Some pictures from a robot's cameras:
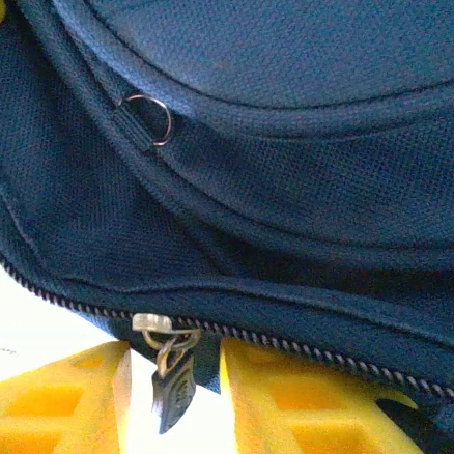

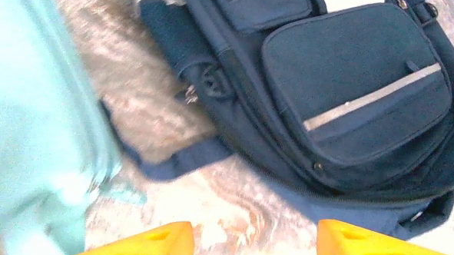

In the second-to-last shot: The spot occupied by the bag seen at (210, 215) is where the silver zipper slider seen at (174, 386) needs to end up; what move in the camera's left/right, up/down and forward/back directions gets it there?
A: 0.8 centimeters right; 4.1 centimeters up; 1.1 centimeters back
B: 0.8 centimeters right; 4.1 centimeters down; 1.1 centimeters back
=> A
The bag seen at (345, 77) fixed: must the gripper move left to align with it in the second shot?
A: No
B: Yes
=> A
